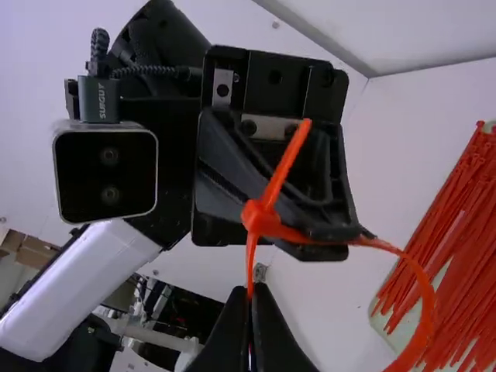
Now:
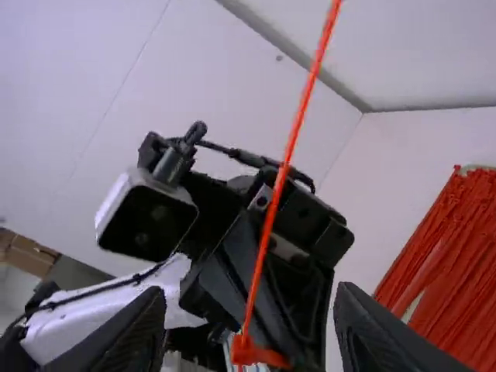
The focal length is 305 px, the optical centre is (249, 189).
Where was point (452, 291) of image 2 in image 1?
[485, 257]
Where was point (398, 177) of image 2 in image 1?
[413, 142]
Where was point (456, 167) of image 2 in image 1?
[479, 123]
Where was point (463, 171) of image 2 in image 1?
[488, 127]
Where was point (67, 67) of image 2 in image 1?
[52, 53]
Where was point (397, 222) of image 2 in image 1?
[415, 188]
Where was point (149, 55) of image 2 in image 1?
hidden
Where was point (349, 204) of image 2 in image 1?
[361, 175]
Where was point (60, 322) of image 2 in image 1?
moved
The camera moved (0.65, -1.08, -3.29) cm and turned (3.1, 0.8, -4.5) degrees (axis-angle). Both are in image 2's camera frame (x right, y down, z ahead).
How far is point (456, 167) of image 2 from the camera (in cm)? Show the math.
In image 1: (479, 123)
Lens distortion: small
Corrected for the turn = (479, 123) rotated by (-3.1, -0.8, 4.5) degrees = (474, 158)
Shift in x = 474 - 456 = 18 px
Pixels from centre = 474 - 249 = 225 px
Depth = (focal length * move right - pixels from centre * move ahead) / shift = (305 * 0.65 - 225 * (-3.29)) / 18 = (198.25 - (-740.25)) / 18 = 938.5 / 18 = 52.1 cm
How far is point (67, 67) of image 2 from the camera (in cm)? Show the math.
In image 1: (52, 53)
Lens distortion: small
Corrected for the turn = (52, 53) rotated by (-3.1, -0.8, 4.5) degrees = (61, 56)
Shift in y = 56 - 67 = -11 px
Pixels from centre = 56 - 189 = -133 px
Depth = (focal length * move down - pixels from centre * move ahead) / shift = (305 * (-1.08) - (-133) * (-3.29)) / (-11) = (-329.4 - 437.57) / (-11) = -766.97 / (-11) = 69.7 cm
